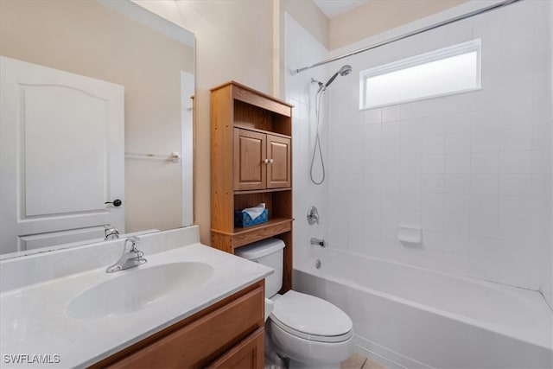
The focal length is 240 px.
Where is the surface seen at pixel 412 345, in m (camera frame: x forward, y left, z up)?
(1.45, -0.82, -0.97)

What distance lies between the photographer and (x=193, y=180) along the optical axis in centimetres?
131

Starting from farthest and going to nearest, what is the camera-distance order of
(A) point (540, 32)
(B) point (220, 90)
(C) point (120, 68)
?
1. (A) point (540, 32)
2. (B) point (220, 90)
3. (C) point (120, 68)

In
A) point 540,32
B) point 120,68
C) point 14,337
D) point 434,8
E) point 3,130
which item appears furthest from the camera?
point 434,8

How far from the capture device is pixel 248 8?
5.33ft

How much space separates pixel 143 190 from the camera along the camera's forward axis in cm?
113

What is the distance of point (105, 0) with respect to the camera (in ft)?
3.29

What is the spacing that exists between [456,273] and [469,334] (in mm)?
731

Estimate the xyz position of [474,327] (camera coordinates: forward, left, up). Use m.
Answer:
(1.25, -1.04, -0.75)

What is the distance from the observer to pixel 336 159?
250 cm

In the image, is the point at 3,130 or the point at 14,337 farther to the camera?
the point at 3,130

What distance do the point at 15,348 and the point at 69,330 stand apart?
89 mm

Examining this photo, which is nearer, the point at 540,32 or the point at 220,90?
the point at 220,90

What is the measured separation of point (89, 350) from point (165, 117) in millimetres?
990

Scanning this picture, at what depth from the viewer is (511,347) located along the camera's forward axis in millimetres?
1174

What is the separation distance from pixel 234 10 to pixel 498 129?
6.58 ft

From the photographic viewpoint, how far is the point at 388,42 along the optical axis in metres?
1.68

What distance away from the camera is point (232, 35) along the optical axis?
150cm

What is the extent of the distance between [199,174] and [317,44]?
1821mm

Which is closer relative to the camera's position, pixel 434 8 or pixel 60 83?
pixel 60 83

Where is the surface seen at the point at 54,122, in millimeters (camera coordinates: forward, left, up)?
(882, 822, 230)

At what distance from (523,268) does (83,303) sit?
2.50m

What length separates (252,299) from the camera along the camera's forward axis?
0.91m
